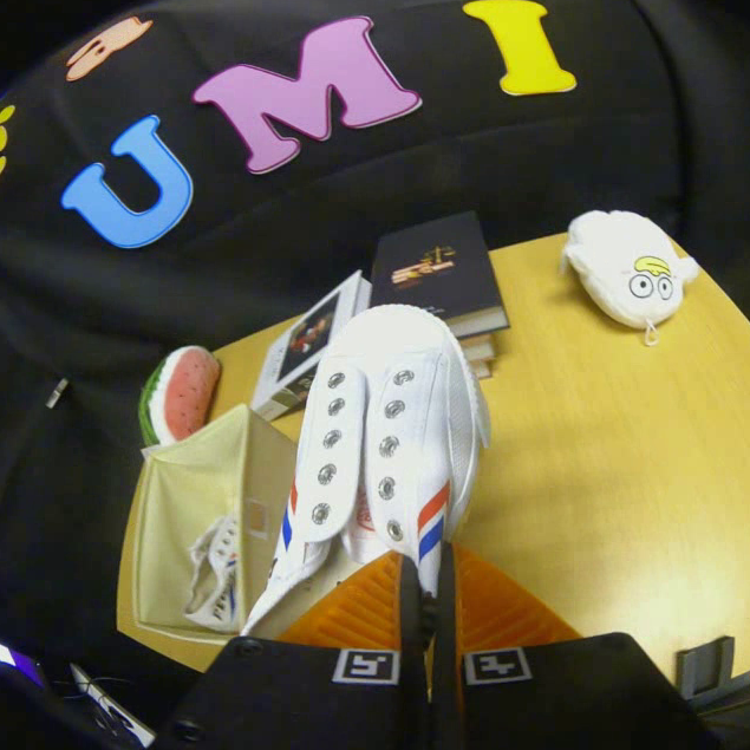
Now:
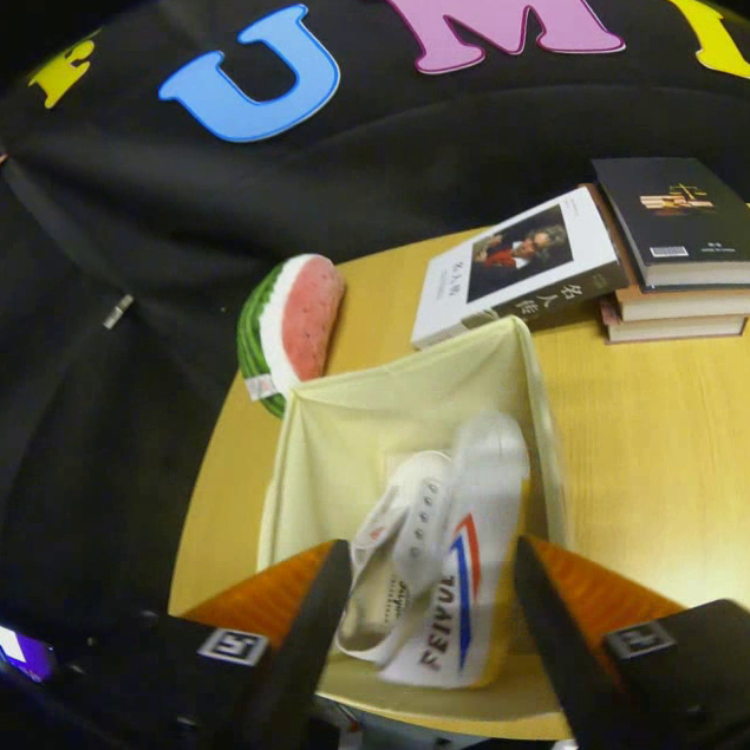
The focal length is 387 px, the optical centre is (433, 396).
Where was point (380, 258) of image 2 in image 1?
[248, 341]
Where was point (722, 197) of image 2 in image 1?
[468, 252]
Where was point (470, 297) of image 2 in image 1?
[279, 377]
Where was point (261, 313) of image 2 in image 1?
[151, 399]
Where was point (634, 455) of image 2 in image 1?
hidden
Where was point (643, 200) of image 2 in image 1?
[394, 275]
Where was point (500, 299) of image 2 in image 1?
[291, 378]
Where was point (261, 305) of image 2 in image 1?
[151, 392]
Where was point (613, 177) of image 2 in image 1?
[388, 253]
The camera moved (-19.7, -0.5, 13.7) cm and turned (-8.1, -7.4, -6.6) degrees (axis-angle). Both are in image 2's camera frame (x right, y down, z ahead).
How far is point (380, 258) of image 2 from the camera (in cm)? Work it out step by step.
Match in image 1: (248, 341)
Lens distortion: too large to triangulate
Depth by eye ~ 69.2 cm
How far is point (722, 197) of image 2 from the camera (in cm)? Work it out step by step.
Match in image 1: (468, 252)
Lens distortion: too large to triangulate
Depth by eye ~ 30.0 cm
